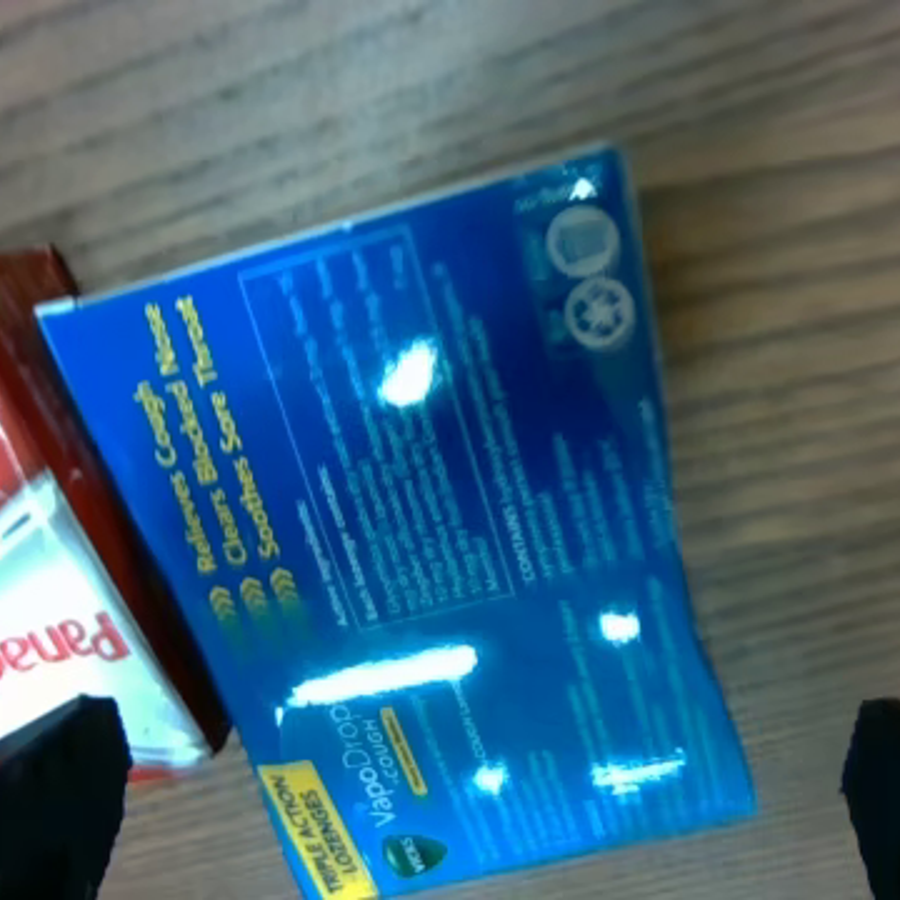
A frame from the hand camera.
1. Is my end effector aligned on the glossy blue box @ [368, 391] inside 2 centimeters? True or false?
False.
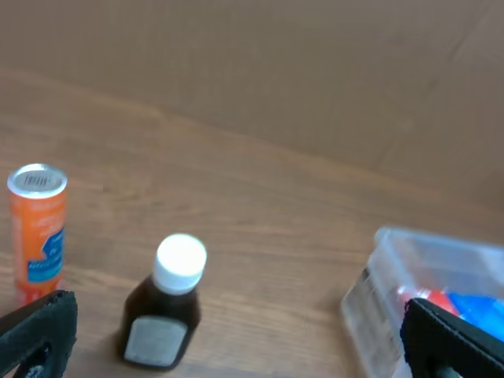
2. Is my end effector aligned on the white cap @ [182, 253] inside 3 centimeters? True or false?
False.
